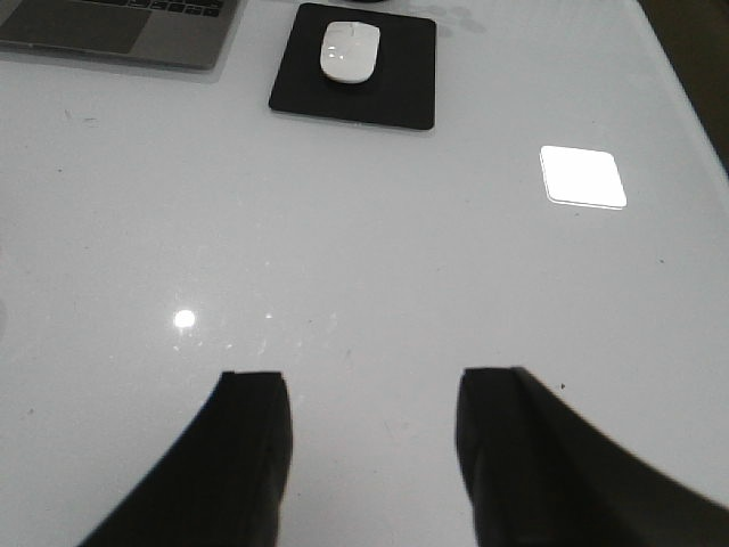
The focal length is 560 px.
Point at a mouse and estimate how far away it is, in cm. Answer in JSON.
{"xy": [350, 45], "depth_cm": 58.4}
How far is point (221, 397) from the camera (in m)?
0.10
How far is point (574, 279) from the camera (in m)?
0.45
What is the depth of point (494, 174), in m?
0.52
